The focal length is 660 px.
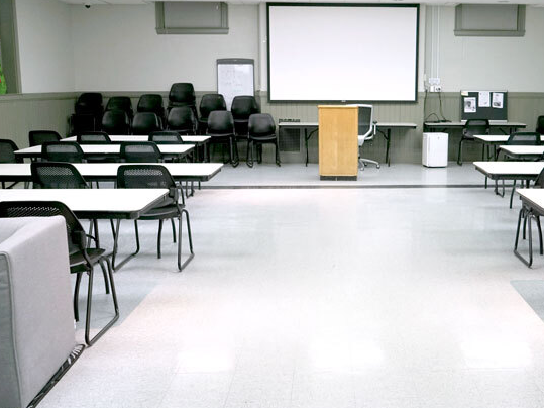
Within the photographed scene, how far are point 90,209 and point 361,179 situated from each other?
6237 millimetres

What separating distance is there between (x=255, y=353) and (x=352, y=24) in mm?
9240

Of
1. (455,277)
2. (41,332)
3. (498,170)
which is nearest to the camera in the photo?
(41,332)

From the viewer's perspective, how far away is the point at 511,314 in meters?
4.20

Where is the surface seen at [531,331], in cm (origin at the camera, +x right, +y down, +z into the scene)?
(159, 79, 390)

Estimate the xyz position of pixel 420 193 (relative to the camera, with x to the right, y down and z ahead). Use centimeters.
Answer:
(199, -14, 867)

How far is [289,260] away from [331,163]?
430 cm

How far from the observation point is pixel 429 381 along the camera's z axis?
3.31 meters

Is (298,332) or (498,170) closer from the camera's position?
(298,332)

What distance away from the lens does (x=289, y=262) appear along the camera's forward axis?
219 inches

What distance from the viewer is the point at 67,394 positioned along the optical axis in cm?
337

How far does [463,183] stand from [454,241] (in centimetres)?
360

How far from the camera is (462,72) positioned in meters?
12.1

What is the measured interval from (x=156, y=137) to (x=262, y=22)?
4532 mm

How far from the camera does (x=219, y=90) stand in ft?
41.0

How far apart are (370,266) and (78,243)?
231 cm

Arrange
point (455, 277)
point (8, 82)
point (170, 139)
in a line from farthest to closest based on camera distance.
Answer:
point (8, 82), point (170, 139), point (455, 277)

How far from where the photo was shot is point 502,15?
11802 millimetres

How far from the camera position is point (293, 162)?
12.2 meters

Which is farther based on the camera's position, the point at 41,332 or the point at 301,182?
the point at 301,182

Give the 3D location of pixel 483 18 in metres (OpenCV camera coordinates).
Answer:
(3.92, -3.44, 11.84)

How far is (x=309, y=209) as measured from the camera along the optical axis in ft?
25.3

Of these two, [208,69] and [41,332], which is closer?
[41,332]
